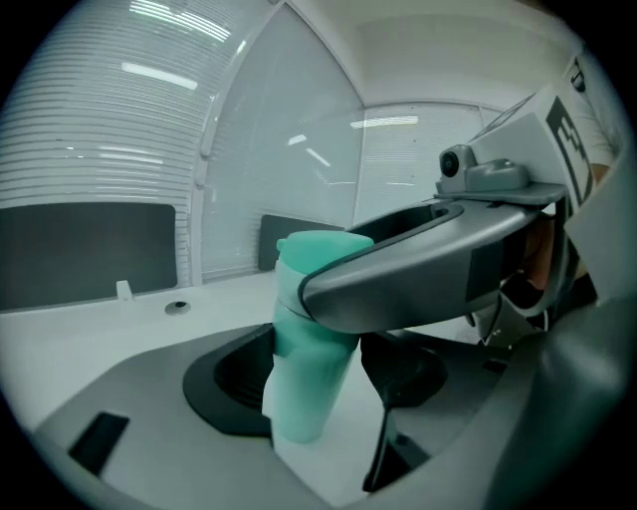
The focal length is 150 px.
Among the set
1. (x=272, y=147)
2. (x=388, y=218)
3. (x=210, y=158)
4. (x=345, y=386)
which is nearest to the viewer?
(x=388, y=218)

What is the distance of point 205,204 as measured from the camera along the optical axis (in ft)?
1.333

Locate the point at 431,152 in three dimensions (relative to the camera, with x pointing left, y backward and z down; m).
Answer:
(-0.970, -0.970, -0.856)

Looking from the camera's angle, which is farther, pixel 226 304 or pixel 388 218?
pixel 226 304

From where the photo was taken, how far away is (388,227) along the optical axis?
0.350ft

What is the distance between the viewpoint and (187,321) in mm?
254

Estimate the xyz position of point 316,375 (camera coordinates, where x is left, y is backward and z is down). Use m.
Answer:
(0.001, -0.072, 0.070)

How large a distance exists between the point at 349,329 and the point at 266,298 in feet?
1.429

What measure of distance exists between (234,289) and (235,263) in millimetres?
123

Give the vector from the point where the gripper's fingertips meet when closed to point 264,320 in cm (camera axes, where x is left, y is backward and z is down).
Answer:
(13.9, -22.4, 11.1)

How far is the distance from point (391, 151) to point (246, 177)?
1.317 meters

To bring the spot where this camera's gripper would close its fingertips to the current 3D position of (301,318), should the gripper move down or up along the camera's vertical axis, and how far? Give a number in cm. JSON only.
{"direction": "up", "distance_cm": 2.2}

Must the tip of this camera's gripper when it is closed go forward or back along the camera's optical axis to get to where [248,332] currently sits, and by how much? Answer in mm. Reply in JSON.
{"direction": "back", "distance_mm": 43}

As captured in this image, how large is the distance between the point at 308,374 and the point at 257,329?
39 mm

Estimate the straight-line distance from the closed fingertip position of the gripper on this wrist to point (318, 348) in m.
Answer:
0.043

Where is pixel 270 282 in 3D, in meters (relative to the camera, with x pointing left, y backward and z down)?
(0.186, -0.558, 0.116)

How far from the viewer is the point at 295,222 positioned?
2.344 feet

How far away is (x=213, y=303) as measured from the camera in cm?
34.8

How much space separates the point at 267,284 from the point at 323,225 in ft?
1.812

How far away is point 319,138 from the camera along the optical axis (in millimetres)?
789

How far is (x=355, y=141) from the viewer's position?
1189mm

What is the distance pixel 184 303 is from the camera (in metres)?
0.302

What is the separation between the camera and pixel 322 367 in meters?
0.070

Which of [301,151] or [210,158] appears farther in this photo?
[301,151]

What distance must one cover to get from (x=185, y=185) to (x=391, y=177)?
4.682ft

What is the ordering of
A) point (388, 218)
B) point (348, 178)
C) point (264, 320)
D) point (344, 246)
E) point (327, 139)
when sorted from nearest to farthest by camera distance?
point (344, 246), point (388, 218), point (264, 320), point (327, 139), point (348, 178)

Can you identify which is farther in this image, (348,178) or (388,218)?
(348,178)
